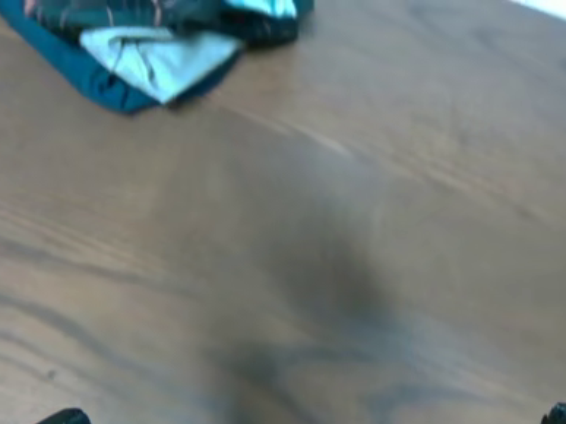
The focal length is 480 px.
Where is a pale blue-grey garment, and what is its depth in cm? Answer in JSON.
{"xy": [163, 60], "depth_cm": 39.0}
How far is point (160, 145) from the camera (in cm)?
42.2
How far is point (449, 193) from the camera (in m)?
0.447
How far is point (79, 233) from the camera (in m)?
0.372
